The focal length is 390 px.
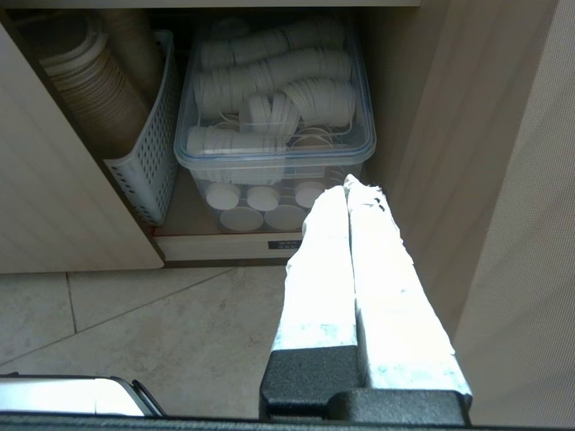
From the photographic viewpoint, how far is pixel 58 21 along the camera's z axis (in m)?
0.564

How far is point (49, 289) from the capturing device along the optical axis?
0.799m

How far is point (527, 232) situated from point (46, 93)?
18.50 inches

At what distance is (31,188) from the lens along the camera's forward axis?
547 mm

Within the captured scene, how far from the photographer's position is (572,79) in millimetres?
208

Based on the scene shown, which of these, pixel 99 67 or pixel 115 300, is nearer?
pixel 99 67

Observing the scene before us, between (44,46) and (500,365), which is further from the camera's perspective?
(44,46)

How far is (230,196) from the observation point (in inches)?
26.30

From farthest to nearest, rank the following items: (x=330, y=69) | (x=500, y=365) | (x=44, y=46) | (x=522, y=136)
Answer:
(x=330, y=69) → (x=44, y=46) → (x=500, y=365) → (x=522, y=136)

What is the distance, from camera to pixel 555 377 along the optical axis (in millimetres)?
253

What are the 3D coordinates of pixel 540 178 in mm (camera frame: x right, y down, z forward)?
(171, -25, 246)

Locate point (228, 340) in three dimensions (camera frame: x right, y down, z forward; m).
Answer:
(-0.107, 0.233, 0.725)

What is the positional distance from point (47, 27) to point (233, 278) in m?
0.509

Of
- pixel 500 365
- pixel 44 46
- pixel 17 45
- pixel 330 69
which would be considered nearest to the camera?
pixel 500 365

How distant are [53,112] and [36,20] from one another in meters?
0.225

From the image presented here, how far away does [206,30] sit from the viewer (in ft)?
2.472

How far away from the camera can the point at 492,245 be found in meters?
0.315

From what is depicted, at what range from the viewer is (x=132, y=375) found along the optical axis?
70.3cm

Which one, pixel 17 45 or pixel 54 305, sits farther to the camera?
pixel 54 305

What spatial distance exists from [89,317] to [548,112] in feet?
2.640

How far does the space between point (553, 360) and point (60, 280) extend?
0.851 metres

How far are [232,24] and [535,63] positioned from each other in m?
0.643

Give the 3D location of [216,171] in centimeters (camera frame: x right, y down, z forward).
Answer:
(-10.6, -6.7, 60.0)
